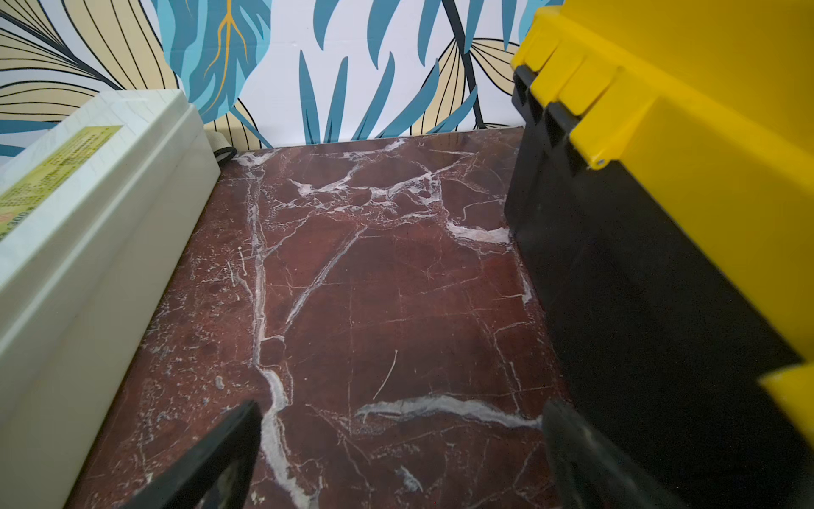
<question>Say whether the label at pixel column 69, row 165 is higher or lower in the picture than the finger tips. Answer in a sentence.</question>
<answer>In the picture, the label at pixel column 69, row 165 appears higher than the finger tips.</answer>
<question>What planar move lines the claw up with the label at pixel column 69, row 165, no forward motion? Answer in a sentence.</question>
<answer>It needs 233 mm left and 49 mm up.</answer>
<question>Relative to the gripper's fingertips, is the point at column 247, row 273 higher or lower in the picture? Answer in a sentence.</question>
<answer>The point at column 247, row 273 is higher in the picture.</answer>
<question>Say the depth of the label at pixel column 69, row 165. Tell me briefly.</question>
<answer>Approximately 199 mm.</answer>
